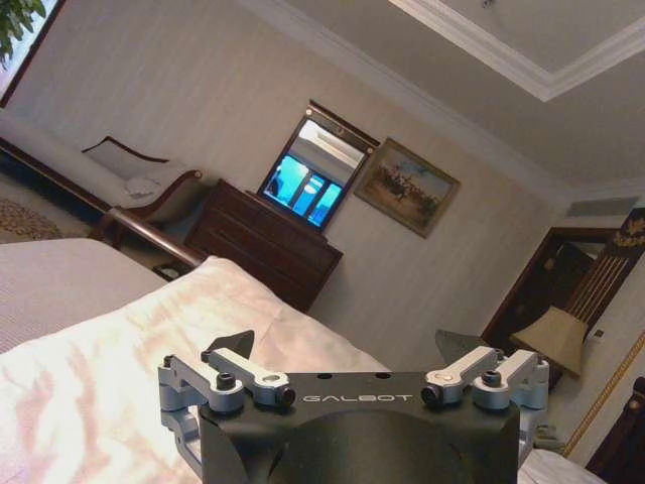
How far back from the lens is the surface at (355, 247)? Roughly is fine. 370 cm.
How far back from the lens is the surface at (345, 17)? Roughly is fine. 314 cm.
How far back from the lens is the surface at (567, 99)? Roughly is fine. 255 cm.
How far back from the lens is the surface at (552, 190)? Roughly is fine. 370 cm.
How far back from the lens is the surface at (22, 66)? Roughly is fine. 355 cm.
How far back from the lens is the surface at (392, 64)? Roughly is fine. 340 cm.
